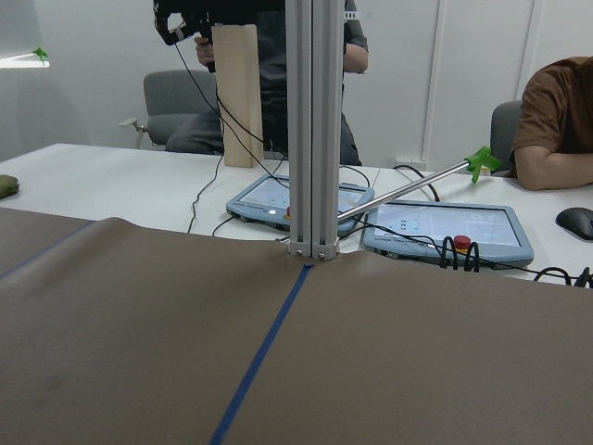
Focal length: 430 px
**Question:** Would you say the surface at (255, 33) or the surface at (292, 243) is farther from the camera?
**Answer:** surface at (255, 33)

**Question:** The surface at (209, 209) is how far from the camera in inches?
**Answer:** 35.6

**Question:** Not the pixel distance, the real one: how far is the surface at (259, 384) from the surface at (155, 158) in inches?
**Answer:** 36.7

